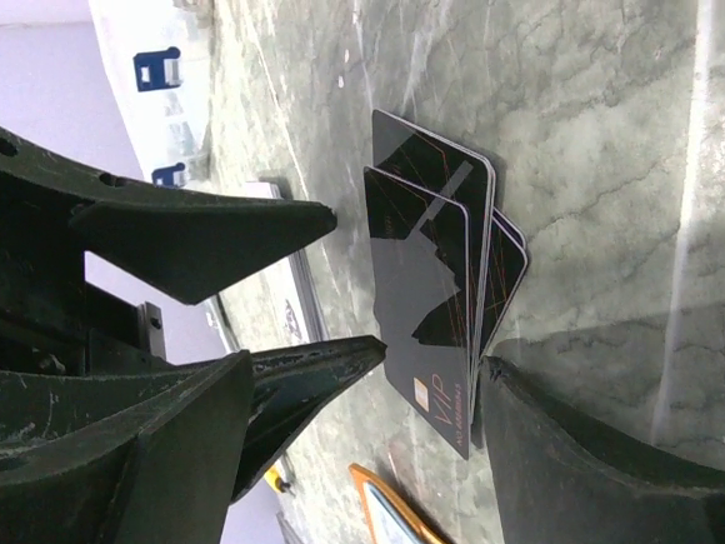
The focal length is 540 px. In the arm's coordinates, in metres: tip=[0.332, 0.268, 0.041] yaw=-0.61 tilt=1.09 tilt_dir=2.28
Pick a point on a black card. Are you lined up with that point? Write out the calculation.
Black card: pixel (418, 221)
Spot straight below the gripper: (453, 333)
Error right in the image ≈ -0.020 m
Error up in the image ≈ 0.029 m
Image right, in the arm's axes = (cos(yaw), sin(yaw)) = (cos(-0.61), sin(-0.61)) = (0.820, -0.573)
Image up, in the arm's axes = (-sin(yaw), cos(yaw)) = (0.573, 0.820)
Move = error right × image right + error up × image up = -0.020 × (0.820, -0.573) + 0.029 × (0.573, 0.820) = (0.000, 0.035) m
Goal = tip + move = (0.332, 0.268) + (0.000, 0.035) = (0.332, 0.303) m
Distance to move = √(0.000² + 0.035²) = 0.035 m
Lined up (within 0.02 m)? 0.035 ≥ 0.02, so no
